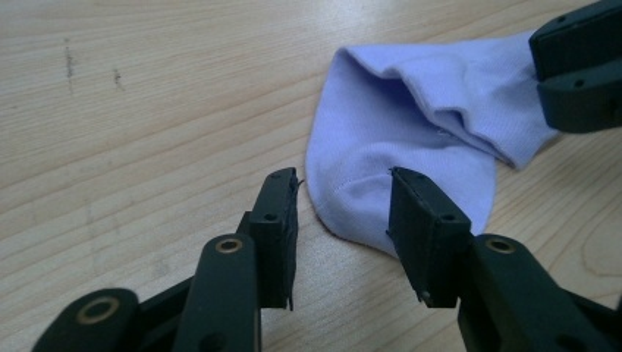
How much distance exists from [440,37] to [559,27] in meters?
0.065

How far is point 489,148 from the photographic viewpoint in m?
0.140

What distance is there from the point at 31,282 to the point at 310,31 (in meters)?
0.168

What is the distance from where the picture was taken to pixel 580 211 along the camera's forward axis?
13.3 cm

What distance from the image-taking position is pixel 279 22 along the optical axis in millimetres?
181

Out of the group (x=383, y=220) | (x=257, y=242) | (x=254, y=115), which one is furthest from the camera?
(x=254, y=115)

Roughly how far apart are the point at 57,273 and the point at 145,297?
34mm

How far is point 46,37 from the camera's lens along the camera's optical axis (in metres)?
0.167

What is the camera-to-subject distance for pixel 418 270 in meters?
0.075

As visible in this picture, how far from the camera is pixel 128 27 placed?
17.4cm

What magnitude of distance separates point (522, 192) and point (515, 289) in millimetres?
101

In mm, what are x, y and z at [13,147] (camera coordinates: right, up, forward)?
(-128, 12, 136)

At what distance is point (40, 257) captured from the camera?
0.115 metres

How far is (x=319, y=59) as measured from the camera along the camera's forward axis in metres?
0.168

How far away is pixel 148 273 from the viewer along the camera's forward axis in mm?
114

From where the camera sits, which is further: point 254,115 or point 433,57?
point 254,115

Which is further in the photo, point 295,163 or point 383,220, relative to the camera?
point 295,163

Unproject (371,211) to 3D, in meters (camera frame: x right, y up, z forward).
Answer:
(0.019, -0.011, 0.099)

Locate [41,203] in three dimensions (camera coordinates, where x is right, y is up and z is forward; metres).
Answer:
(-0.106, -0.011, 0.125)

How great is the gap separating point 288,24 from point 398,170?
5.11 inches

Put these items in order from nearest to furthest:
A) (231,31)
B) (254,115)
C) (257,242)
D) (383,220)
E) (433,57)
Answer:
(257,242)
(383,220)
(433,57)
(254,115)
(231,31)

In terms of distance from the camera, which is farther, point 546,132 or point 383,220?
point 546,132

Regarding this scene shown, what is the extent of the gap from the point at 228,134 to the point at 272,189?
0.216 feet
